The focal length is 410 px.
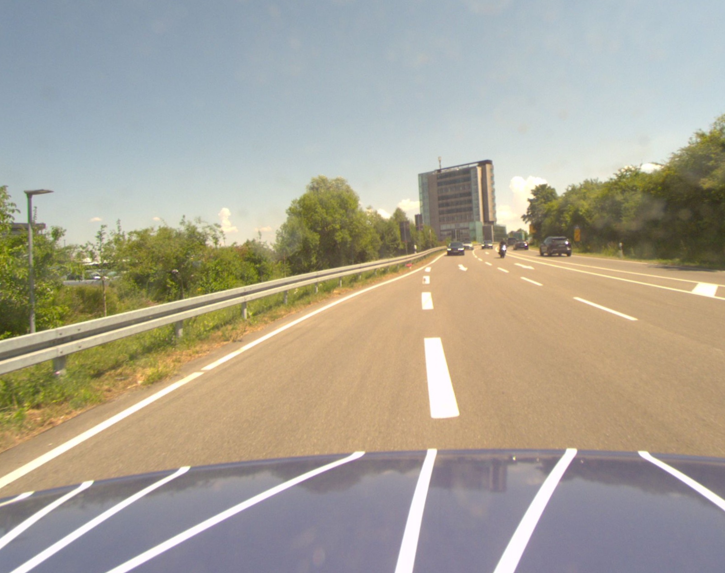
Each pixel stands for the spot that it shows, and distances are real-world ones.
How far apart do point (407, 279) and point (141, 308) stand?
1182cm

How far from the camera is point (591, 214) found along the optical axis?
3996cm

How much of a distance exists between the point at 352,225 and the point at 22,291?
104 ft

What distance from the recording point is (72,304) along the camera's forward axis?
17.3 meters

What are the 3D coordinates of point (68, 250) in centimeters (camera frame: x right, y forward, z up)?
(-839, 1377, 116)

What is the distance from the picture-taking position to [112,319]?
60.5 feet

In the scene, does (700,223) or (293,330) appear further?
(700,223)

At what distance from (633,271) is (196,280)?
23.5m

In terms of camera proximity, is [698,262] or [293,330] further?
[698,262]

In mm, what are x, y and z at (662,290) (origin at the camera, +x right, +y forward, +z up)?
(8845, 10845, -168)

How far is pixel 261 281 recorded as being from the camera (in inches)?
1287

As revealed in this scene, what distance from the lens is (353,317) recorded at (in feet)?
31.0

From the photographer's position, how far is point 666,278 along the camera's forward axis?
44.7ft

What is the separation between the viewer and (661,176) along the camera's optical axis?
77.1 ft

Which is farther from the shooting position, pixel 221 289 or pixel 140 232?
pixel 221 289

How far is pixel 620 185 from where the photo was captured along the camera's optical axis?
111ft

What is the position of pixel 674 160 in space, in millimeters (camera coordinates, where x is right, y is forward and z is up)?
(20916, 23705, 8281)

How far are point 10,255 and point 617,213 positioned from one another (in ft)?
123

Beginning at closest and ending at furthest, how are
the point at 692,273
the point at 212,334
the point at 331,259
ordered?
the point at 212,334 < the point at 692,273 < the point at 331,259

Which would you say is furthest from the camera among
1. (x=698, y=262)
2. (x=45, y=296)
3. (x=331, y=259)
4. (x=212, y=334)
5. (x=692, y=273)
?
(x=331, y=259)

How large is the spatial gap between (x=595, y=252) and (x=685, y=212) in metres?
8.68

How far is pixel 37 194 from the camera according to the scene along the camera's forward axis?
42.7 feet

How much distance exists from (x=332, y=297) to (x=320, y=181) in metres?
34.7
